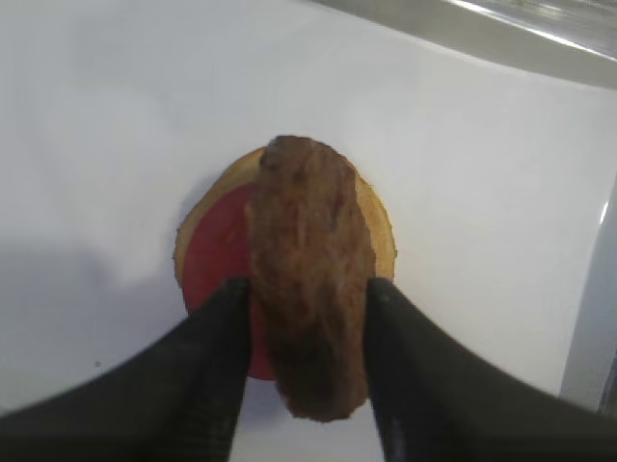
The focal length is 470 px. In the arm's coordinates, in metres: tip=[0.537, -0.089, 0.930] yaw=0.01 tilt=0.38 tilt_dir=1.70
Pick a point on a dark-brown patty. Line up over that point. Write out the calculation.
Dark-brown patty: pixel (310, 280)
Going straight down, the gripper lands at: (309, 312)
Gap right in the image ≈ 0.001 m
Gap up in the image ≈ 0.010 m
Image right, in the arm's axes = (cos(yaw), sin(yaw)) = (cos(0.01), sin(0.01)) = (1.000, 0.010)
Image up, in the arm's axes = (-sin(yaw), cos(yaw)) = (-0.010, 1.000)
Move = gap right · image right + gap up · image up = 0.001 · (1.000, 0.010) + 0.010 · (-0.010, 1.000) = (0.001, 0.010) m
New position = tip + move = (0.537, -0.089) + (0.001, 0.010) = (0.538, -0.079) m
Distance to move = √(0.001² + 0.010²) = 0.010 m
Already lined up (within 0.02 m)? 0.010 < 0.02, so yes
